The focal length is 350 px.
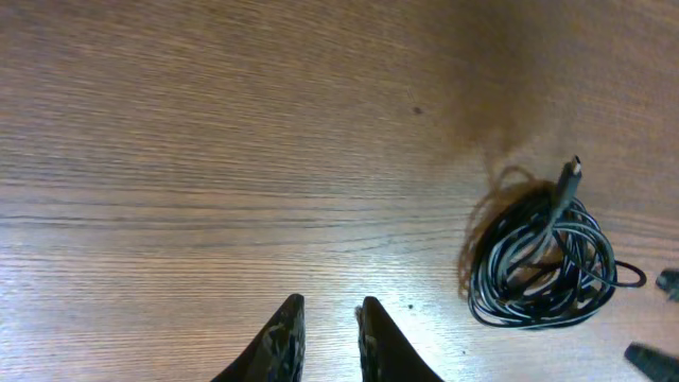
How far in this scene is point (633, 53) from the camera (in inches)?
8.69

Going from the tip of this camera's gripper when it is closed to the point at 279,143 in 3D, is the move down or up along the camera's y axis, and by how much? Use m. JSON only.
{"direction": "up", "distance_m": 0.058}

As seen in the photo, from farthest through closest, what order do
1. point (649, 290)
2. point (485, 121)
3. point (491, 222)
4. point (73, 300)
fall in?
point (649, 290)
point (491, 222)
point (485, 121)
point (73, 300)

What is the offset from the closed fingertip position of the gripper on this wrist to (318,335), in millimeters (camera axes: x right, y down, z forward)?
(-13, 58, 123)

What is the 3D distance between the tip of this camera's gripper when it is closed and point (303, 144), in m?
0.101

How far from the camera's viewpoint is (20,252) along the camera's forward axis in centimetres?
15.3

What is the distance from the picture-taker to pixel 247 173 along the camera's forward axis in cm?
17.2

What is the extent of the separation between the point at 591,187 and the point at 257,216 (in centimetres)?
23.6

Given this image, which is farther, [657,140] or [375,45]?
[657,140]

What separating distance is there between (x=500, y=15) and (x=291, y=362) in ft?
0.647

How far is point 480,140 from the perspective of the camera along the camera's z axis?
0.676 feet

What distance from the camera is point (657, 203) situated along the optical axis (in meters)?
0.275

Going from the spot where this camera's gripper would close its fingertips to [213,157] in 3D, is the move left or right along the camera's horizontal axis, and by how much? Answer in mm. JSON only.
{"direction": "left", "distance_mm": 60}

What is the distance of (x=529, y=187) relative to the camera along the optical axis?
23.0cm

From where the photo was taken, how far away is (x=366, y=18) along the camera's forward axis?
0.165 metres

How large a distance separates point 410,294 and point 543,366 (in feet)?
0.580

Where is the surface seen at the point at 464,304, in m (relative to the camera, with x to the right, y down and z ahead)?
(0.089, 0.081, 0.248)

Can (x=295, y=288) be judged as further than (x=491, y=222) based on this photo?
No

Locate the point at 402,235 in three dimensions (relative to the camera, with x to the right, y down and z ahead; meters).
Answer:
(0.038, 0.027, 0.212)

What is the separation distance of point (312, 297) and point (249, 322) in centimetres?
3.9

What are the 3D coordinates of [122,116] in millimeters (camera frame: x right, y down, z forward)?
(-94, -33, 148)

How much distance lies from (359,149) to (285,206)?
0.163 ft

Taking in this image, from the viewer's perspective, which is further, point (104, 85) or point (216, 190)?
point (216, 190)

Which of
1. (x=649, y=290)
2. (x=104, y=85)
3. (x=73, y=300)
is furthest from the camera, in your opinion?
(x=649, y=290)

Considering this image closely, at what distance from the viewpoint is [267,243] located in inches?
7.39

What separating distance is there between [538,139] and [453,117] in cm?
6.7

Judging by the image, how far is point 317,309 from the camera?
0.211m
